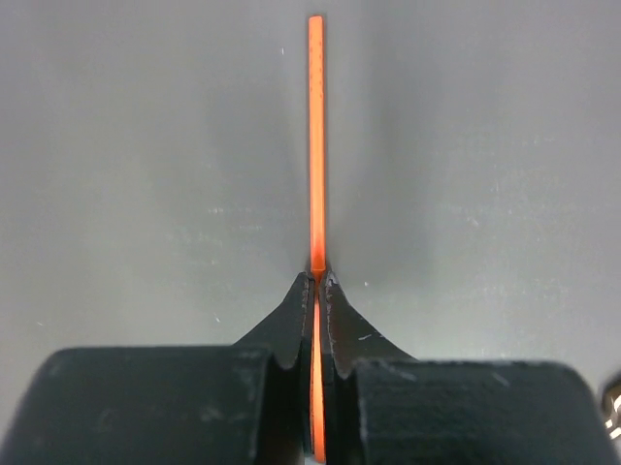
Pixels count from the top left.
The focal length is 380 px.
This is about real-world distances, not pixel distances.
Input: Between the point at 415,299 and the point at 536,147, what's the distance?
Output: 68 millimetres
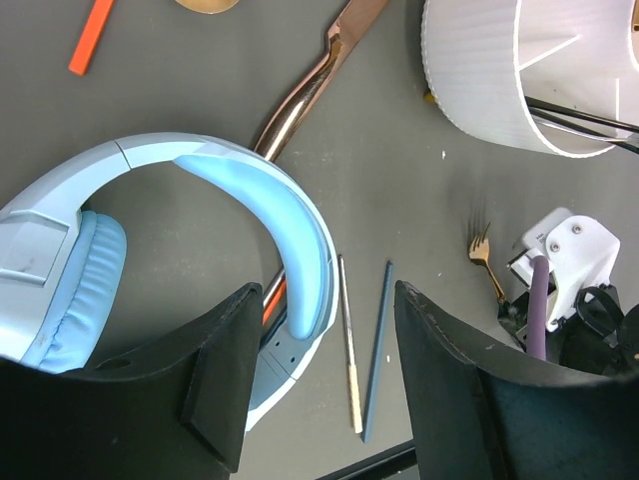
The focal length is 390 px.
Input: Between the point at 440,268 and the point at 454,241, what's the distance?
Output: 27 millimetres
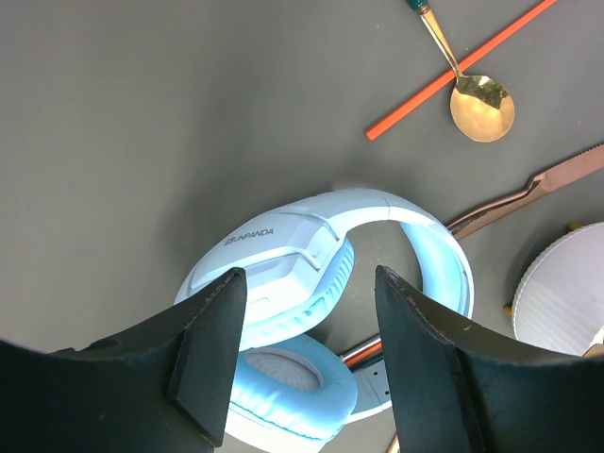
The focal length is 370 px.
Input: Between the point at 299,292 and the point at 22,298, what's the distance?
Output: 230 millimetres
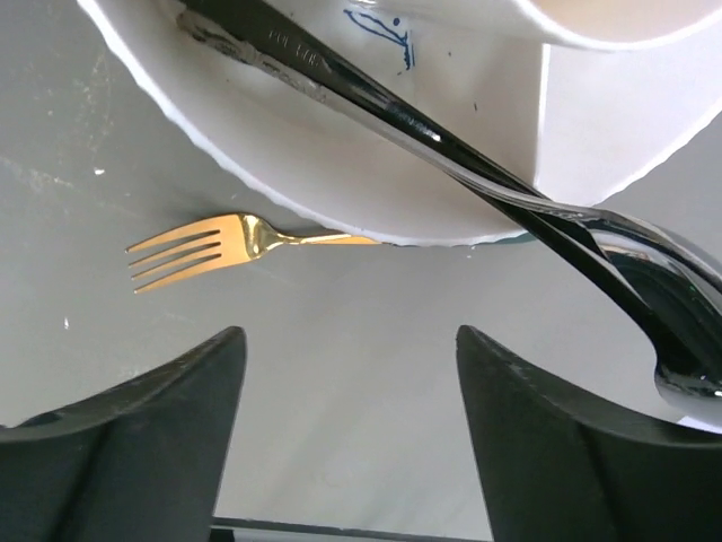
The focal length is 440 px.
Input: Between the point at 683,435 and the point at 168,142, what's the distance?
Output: 169 millimetres
